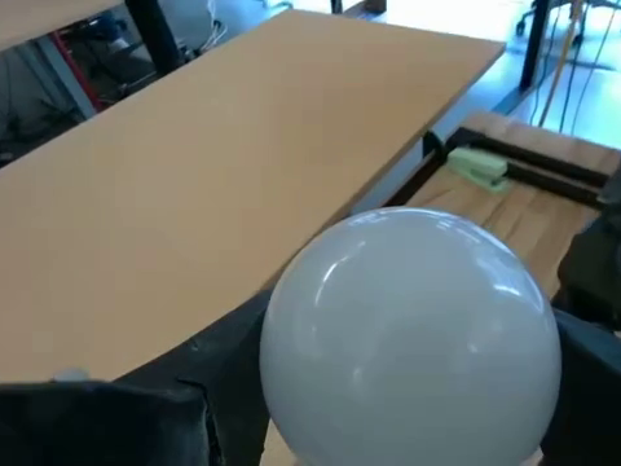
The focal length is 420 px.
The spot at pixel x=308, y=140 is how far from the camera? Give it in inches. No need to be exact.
33 in.
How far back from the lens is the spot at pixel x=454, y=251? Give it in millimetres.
75 mm.
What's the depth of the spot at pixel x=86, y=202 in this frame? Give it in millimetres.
841 mm.
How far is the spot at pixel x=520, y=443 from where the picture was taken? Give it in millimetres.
68 mm.
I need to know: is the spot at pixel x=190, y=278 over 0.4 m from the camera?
Yes.
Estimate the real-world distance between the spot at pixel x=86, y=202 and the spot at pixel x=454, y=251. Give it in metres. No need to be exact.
0.89 m.
